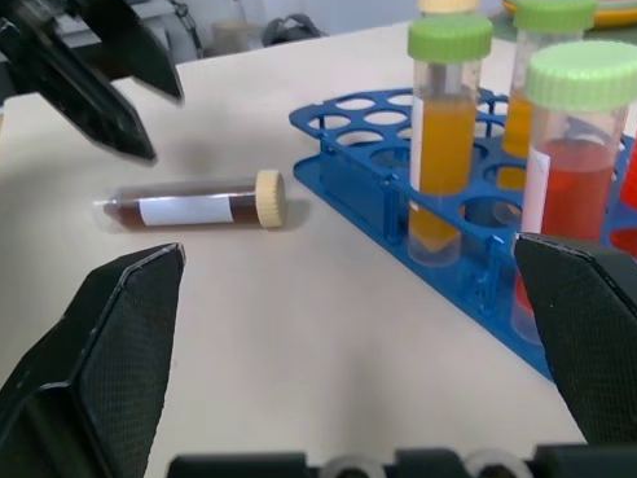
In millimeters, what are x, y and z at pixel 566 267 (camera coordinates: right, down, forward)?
(41, 5, 85)

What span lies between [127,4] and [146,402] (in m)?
0.255

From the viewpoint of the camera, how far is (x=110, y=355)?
0.067 metres

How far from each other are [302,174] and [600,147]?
0.217 meters

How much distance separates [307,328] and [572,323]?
0.163 m

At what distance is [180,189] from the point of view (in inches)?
11.73

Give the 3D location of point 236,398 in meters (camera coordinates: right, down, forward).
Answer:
(-0.033, 0.064, 0.204)

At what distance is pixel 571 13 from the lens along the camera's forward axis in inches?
8.84

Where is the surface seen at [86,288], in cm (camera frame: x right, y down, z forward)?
(-3.4, 0.7, 7.4)

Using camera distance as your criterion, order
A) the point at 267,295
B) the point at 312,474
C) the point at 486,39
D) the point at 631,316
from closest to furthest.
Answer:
the point at 312,474 < the point at 631,316 < the point at 486,39 < the point at 267,295

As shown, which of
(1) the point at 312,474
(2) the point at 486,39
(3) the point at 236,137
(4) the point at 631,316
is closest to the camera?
(1) the point at 312,474

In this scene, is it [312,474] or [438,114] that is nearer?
[312,474]

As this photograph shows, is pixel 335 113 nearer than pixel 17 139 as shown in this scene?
Yes

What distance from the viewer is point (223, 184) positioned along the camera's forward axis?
0.298 metres

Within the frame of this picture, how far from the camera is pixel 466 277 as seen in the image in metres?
0.249

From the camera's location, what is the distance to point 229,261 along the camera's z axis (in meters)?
0.287

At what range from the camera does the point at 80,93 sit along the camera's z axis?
0.229 meters

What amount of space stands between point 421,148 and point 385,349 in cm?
9.1

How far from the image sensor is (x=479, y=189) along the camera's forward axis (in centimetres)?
24.2

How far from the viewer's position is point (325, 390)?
0.205m

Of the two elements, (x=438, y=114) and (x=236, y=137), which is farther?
(x=236, y=137)

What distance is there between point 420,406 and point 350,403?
0.088ft

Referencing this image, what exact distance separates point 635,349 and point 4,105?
653 millimetres
